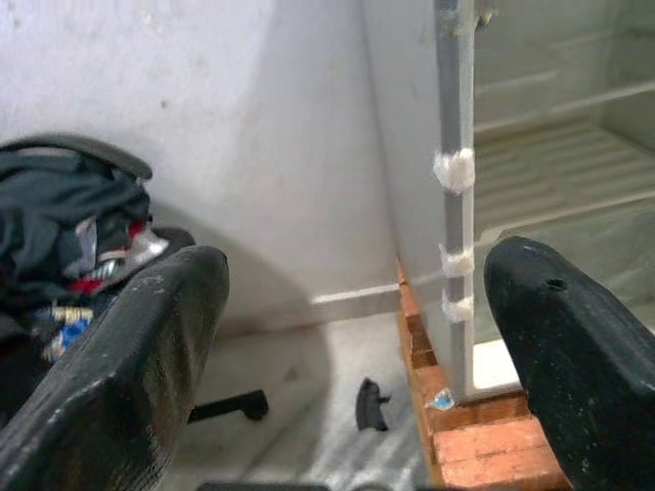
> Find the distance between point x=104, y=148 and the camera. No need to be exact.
about 77 centimetres
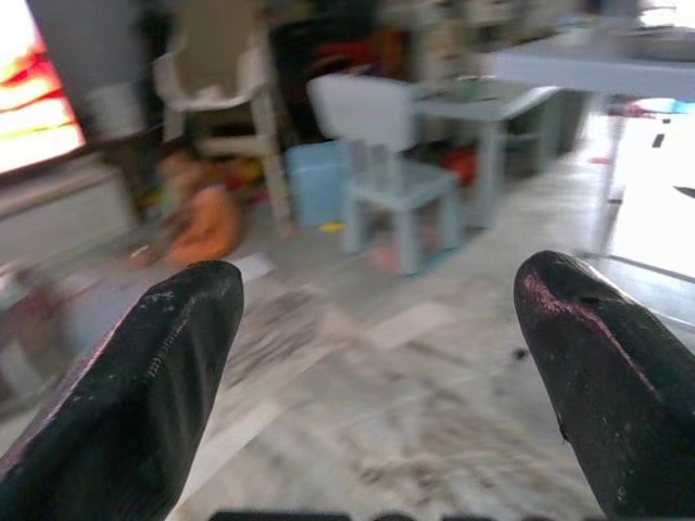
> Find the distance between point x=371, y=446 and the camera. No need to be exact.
about 98 centimetres
